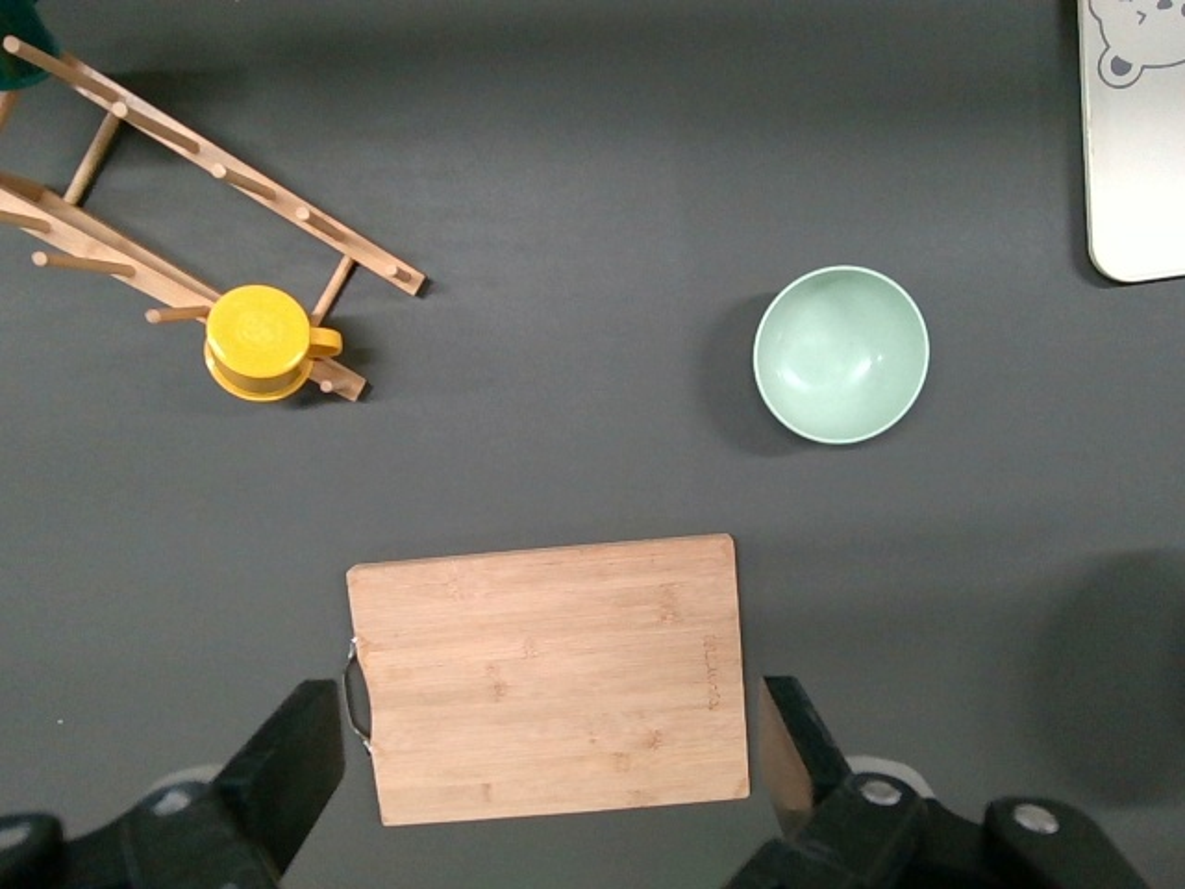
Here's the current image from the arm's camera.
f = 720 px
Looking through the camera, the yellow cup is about 50 centimeters away.
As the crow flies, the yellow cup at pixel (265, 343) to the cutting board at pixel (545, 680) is 35 centimeters.
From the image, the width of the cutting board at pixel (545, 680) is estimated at 33 centimeters.
